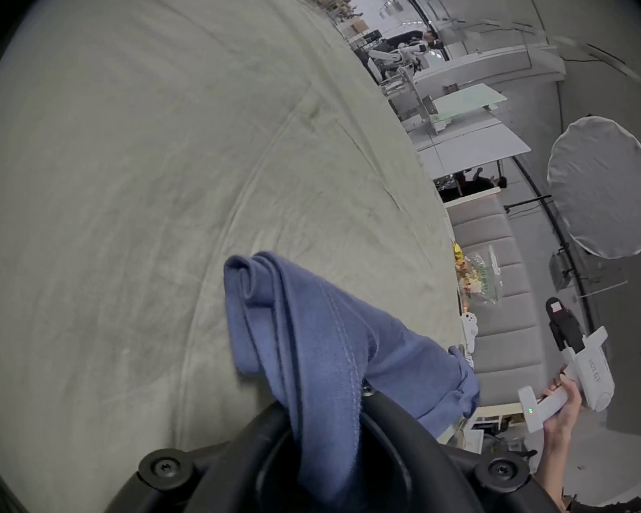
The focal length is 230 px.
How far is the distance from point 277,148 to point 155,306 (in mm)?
116

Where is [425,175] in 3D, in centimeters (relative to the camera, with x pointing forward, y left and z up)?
(88.2, -44.4, 35.9)

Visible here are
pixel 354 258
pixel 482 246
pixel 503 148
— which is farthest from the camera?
pixel 503 148

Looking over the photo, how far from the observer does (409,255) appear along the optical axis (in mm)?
312

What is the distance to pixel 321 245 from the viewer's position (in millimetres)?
149

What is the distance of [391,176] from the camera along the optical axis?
1.171ft

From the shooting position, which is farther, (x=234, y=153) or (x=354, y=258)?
(x=354, y=258)

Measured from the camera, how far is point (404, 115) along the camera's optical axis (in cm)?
423.2

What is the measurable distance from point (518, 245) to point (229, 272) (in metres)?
1.296

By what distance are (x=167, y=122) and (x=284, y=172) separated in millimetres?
76

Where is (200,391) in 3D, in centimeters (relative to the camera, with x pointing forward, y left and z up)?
(6.6, 4.4, -4.7)

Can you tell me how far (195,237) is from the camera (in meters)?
0.082

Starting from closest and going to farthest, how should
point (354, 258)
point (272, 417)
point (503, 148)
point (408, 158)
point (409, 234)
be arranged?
point (272, 417) < point (354, 258) < point (409, 234) < point (408, 158) < point (503, 148)

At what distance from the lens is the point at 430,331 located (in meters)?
0.326

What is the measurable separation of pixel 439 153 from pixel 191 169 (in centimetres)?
361.3

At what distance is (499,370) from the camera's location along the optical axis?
67.1 cm

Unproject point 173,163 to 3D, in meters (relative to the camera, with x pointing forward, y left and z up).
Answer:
(0.078, 0.061, 0.039)

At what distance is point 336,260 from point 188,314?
10.6 centimetres

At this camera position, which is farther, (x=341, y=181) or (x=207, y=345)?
(x=341, y=181)

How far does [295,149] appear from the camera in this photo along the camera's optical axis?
0.152m

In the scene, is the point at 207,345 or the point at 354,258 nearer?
the point at 207,345

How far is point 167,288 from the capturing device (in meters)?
0.069

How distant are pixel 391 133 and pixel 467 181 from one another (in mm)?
4120
